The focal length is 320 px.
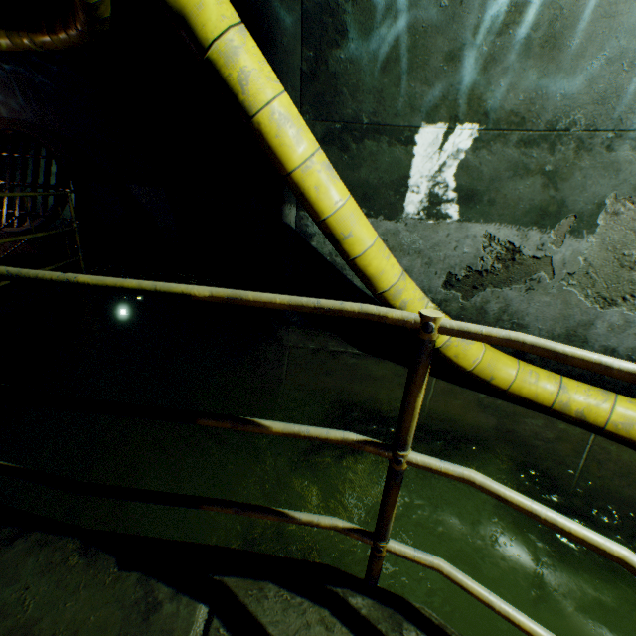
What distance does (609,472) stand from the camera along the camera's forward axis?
3.04 metres

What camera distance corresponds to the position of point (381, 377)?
164 inches

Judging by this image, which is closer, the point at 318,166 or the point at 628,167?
the point at 318,166

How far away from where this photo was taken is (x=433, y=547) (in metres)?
2.52

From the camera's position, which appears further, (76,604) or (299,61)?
(299,61)

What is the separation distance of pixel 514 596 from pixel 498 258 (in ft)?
10.2

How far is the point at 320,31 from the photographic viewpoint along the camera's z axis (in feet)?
9.64

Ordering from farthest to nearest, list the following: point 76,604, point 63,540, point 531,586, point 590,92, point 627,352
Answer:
point 627,352 → point 590,92 → point 531,586 → point 63,540 → point 76,604

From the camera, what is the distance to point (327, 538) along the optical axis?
8.27ft

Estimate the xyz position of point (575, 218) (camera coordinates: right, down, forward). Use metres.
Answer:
(2.62, -1.01, 3.23)

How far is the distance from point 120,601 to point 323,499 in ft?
6.08

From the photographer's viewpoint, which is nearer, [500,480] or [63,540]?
[63,540]

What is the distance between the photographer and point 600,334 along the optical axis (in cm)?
337

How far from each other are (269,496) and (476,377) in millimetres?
2594

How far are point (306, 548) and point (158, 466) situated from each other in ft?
5.18

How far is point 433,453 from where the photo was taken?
128 inches

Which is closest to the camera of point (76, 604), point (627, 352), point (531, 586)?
point (76, 604)

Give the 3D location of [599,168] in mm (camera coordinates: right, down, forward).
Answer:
(2665, -1415, 3008)

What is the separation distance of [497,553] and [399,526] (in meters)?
0.76

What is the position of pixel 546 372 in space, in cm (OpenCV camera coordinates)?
(254, 60, 354)

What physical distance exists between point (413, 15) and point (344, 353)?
355 cm

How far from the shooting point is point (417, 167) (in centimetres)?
356

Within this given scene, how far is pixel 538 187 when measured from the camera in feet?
10.8
